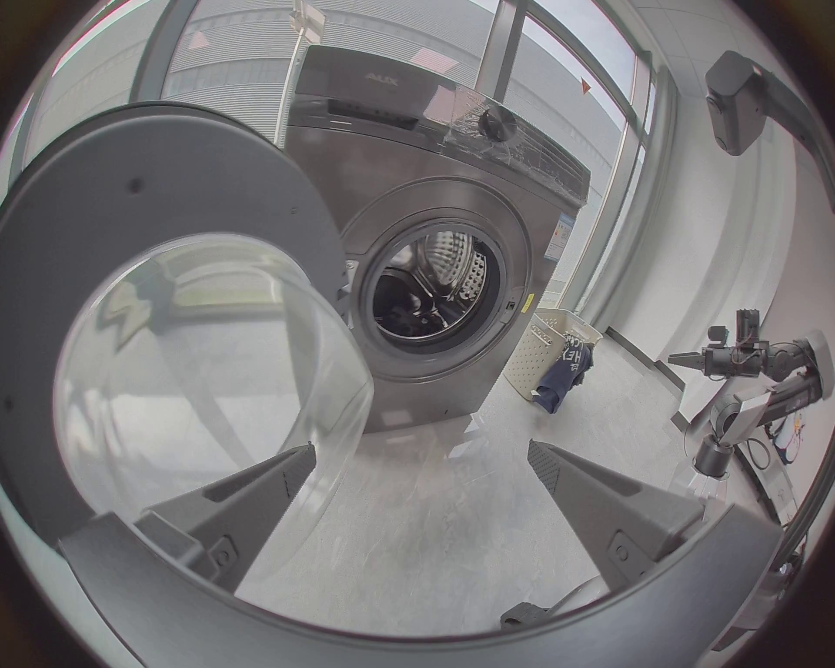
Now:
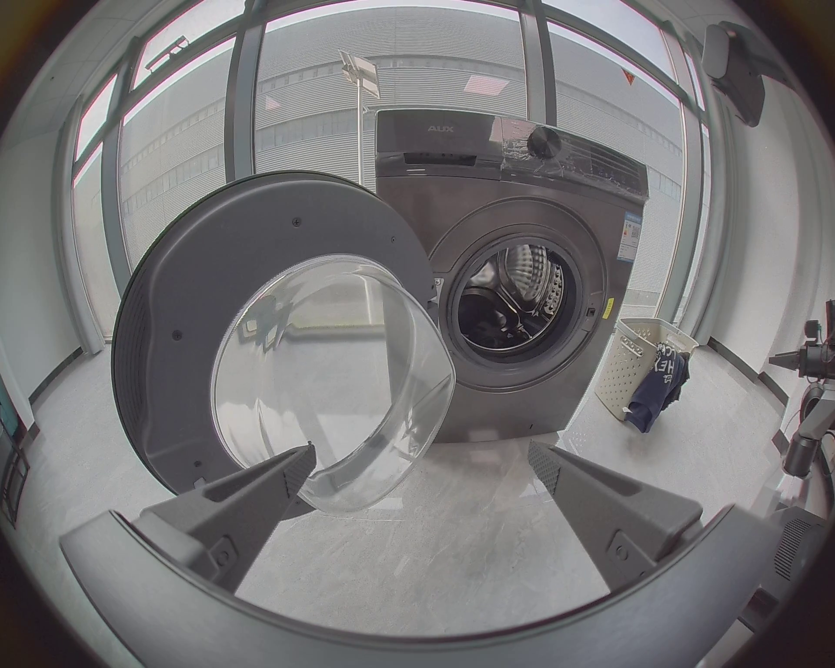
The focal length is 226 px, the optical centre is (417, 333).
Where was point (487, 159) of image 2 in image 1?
[430, 127]
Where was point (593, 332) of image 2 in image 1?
[510, 325]
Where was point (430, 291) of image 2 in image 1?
[341, 278]
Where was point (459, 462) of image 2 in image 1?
[377, 453]
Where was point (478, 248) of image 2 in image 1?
[401, 229]
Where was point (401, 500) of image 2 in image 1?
[322, 500]
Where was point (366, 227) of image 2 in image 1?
[256, 193]
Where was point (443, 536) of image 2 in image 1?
[372, 532]
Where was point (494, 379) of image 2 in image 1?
[409, 370]
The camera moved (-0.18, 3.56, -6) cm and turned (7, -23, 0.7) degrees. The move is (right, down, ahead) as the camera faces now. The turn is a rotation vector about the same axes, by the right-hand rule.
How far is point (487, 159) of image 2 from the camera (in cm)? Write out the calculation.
In image 1: (430, 127)
Lens distortion: too large to triangulate
Depth by eye ≈ 31.2 cm
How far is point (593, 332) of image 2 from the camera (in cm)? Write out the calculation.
In image 1: (510, 325)
Lens distortion: too large to triangulate
Depth by eye ≈ 48.9 cm
